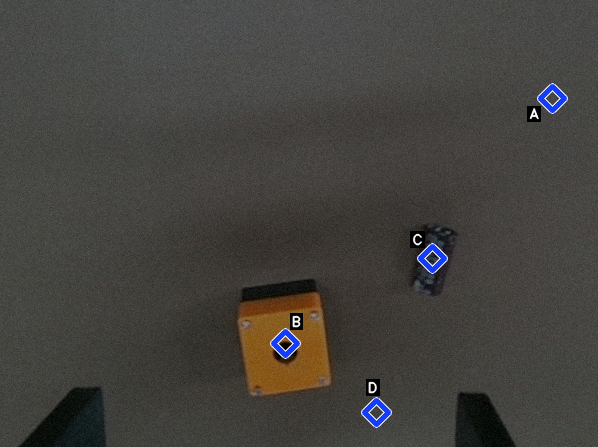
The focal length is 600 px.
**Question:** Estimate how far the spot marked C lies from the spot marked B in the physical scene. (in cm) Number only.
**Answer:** 15.5

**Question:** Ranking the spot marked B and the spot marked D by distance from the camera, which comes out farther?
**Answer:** spot marked D

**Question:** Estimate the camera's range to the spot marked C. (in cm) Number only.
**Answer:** 55.2

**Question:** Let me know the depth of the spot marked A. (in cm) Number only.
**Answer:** 53.4

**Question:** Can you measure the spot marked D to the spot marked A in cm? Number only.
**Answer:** 35.8

